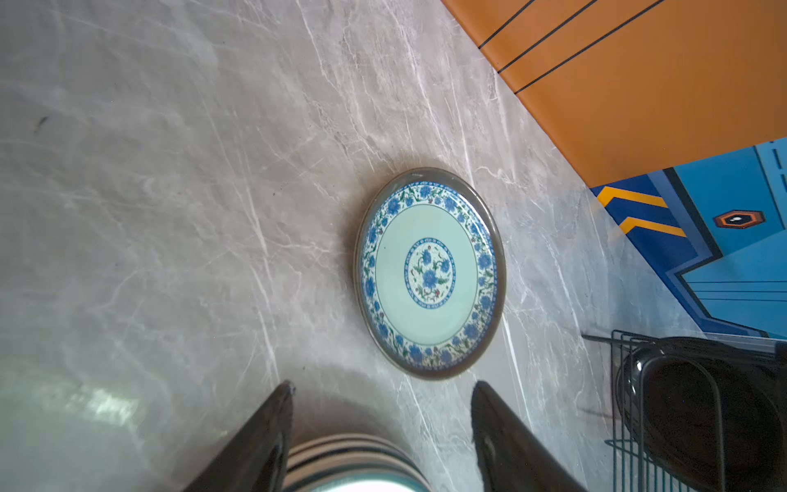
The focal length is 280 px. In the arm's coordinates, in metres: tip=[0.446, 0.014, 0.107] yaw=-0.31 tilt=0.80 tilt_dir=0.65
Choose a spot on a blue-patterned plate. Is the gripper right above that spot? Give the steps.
Blue-patterned plate: pixel (430, 260)
Where the gripper would land: (304, 350)
Gap right in the picture ~ 0.102 m
Gap up in the picture ~ 0.058 m
Picture right, in the arm's axes = (cos(yaw), sin(yaw)) = (cos(-0.31), sin(-0.31)) = (0.952, -0.305)
Picture up, in the arm's axes = (-sin(yaw), cos(yaw)) = (0.305, 0.952)
Move = gap right * picture right + gap up * picture up = 0.102 * (0.952, -0.305) + 0.058 * (0.305, 0.952) = (0.115, 0.024) m
Target = tip + move = (0.446, 0.014) + (0.115, 0.024) = (0.561, 0.038) m
Distance to move = sqrt(0.115**2 + 0.024**2) = 0.117 m
Lined up (within 0.02 m)? 0.117 >= 0.02, so no
